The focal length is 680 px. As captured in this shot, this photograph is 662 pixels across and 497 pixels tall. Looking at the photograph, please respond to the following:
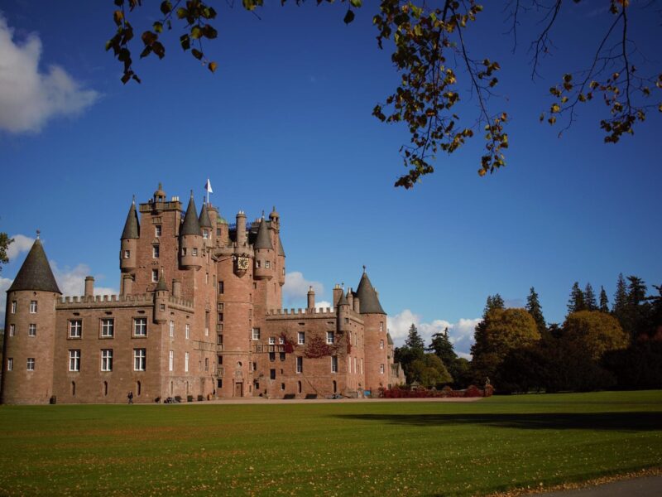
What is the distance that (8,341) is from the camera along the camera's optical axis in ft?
191

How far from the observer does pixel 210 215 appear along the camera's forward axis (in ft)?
232

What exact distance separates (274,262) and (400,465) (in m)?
62.2

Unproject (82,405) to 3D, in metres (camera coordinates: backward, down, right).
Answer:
(-51.41, 11.90, -18.87)

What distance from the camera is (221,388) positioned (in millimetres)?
68500

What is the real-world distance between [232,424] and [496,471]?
51.1 ft

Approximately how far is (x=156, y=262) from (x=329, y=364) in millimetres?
20125

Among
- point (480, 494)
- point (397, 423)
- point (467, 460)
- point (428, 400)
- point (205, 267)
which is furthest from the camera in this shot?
point (205, 267)

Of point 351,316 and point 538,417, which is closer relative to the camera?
point 538,417

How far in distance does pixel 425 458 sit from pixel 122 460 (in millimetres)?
6388

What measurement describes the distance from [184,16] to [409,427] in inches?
721

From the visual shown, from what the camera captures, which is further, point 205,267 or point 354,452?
point 205,267

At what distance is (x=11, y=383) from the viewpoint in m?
57.7

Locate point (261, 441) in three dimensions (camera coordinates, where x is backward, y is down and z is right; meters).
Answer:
(-18.20, 5.19, -1.86)

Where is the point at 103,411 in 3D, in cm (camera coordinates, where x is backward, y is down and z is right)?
(-3922, 941, -1315)

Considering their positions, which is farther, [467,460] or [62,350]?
[62,350]

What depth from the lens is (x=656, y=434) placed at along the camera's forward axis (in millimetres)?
17578

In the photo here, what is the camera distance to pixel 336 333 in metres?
69.9

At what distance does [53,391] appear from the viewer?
194 feet

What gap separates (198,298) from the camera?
65.4 m

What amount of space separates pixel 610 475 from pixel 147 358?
5095 cm

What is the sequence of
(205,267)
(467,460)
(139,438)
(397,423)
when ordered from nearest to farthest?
1. (467,460)
2. (139,438)
3. (397,423)
4. (205,267)

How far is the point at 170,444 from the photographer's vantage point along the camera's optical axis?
17.7m
